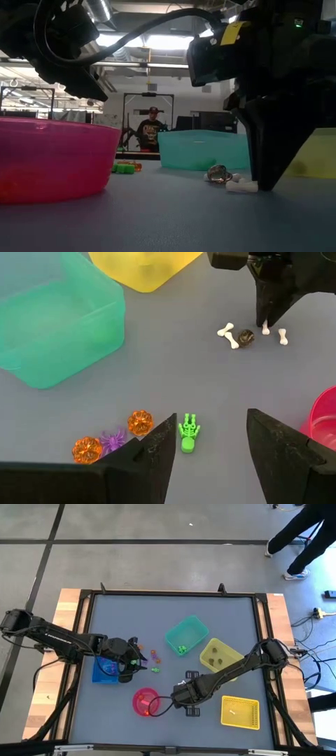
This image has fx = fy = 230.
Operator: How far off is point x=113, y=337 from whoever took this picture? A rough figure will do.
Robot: around 25 cm
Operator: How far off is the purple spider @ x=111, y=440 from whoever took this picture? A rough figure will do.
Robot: around 20 cm
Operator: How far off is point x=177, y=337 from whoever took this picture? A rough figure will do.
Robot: around 28 cm
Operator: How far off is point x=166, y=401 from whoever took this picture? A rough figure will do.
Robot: around 23 cm
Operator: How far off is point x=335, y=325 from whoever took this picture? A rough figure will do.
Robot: around 29 cm
